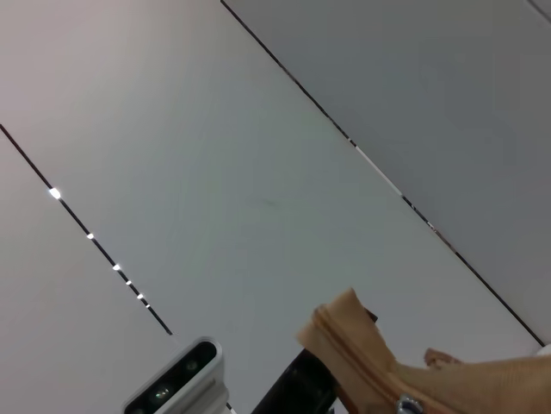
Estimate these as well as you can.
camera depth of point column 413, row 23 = 0.619 metres
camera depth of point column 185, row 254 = 0.785 metres
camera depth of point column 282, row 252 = 0.804 metres
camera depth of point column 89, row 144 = 0.808 metres
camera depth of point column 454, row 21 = 0.578 metres
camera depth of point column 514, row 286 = 0.806 metres
